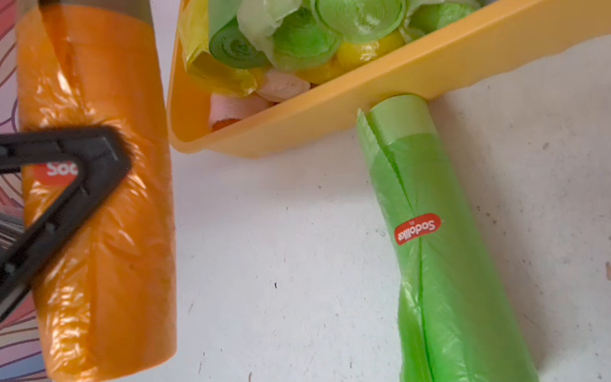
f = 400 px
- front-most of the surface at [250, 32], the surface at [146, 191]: The surface at [146, 191].
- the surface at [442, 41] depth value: 166 mm.
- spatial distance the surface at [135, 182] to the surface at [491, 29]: 148 mm.
